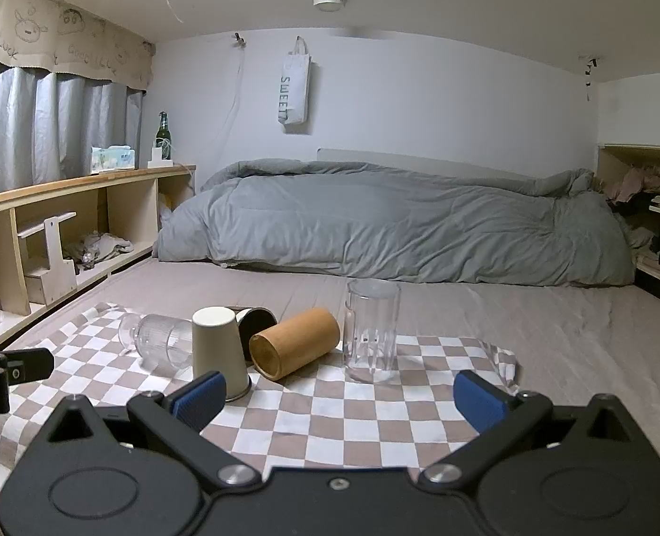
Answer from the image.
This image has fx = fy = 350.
Operator: Checking: how far is pixel <139, 345> from my camera right now?
Robot: Around 0.440 m.
Operator: Depth estimate for pixel <219, 422>, please.
Robot: Pixel <219, 422> sits about 0.361 m away.
Operator: How far is pixel <122, 421> from me, looking through this camera?
Robot: About 0.077 m.
Operator: Please determine how far apart pixel <250, 357> and pixel <370, 109> are.
Robot: Approximately 1.218 m.
Operator: distance camera pixel <250, 357>
Robot: It's roughly 0.481 m from the lens.
Operator: What depth would a depth sensor at the camera report for pixel <576, 55>?
Robot: Somewhere near 1.008 m.
Operator: Depth of pixel <370, 109> from the viewer?
Robot: 1.366 m.
